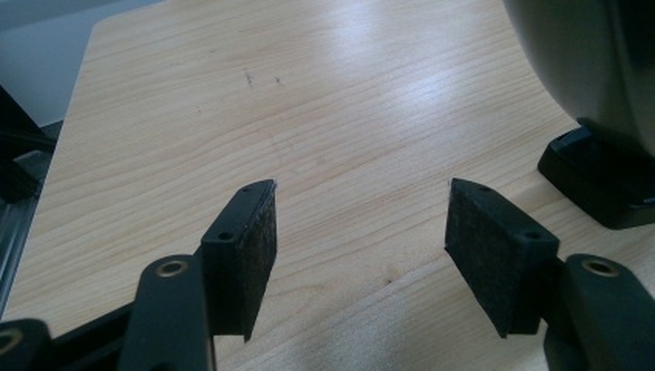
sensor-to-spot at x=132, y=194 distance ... 7.6 inches
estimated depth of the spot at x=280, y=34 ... 12.3 inches
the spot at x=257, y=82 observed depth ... 10.2 inches
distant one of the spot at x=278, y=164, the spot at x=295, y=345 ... The spot at x=278, y=164
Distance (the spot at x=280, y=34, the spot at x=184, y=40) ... 4.1 inches
